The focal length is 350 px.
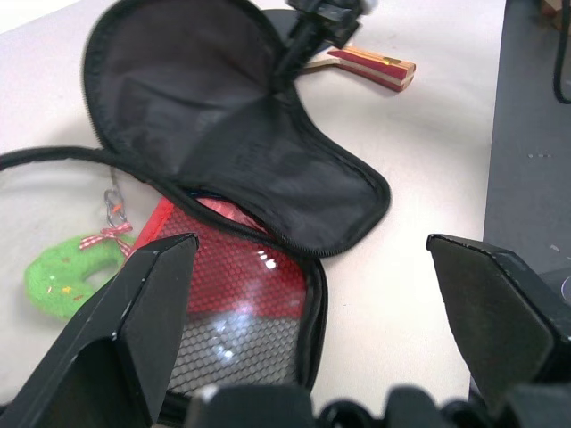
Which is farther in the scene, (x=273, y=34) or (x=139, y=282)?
(x=273, y=34)

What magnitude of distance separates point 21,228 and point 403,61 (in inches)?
15.00

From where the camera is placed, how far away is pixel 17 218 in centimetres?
25.5

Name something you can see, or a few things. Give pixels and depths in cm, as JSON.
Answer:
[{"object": "green charm", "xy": [67, 271], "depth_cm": 21.9}]

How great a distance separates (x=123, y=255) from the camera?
0.745ft

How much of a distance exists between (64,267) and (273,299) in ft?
0.441

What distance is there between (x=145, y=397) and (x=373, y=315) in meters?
0.174

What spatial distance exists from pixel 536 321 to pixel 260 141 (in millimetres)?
261

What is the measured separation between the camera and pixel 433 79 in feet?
1.257

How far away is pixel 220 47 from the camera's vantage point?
0.319 m

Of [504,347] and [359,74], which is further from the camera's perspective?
[359,74]

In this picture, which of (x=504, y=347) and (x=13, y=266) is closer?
(x=504, y=347)

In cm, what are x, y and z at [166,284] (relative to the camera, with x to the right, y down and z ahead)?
(-2.6, 1.5, 7.7)

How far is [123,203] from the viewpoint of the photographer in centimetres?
26.0

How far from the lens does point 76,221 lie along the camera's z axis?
9.89 inches

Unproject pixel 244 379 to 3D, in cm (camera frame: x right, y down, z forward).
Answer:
(-2.1, 8.6, 18.3)

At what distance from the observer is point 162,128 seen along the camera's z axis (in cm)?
28.9

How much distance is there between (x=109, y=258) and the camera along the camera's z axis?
0.226 m
